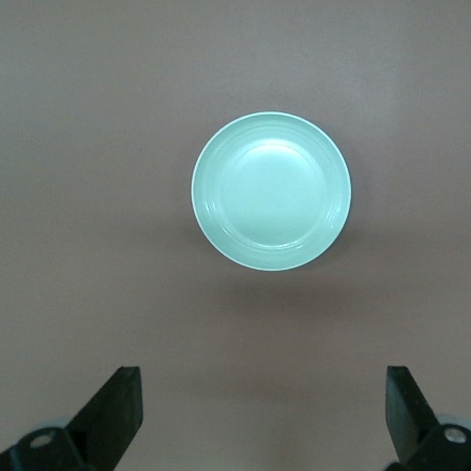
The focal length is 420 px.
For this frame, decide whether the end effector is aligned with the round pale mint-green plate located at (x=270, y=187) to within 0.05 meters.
No
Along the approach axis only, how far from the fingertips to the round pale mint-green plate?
0.375 meters
